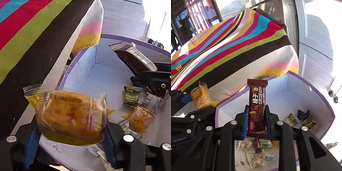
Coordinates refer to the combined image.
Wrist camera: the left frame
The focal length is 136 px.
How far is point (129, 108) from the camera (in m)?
0.324
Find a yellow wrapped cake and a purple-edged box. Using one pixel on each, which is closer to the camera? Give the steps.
Yellow wrapped cake: at (71, 117), depth ~ 9.3 cm
Purple-edged box: at (84, 71), depth ~ 35.4 cm
Comparison: 9.3 < 35.4
Answer: yellow wrapped cake
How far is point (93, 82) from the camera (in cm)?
38.4
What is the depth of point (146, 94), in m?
0.333
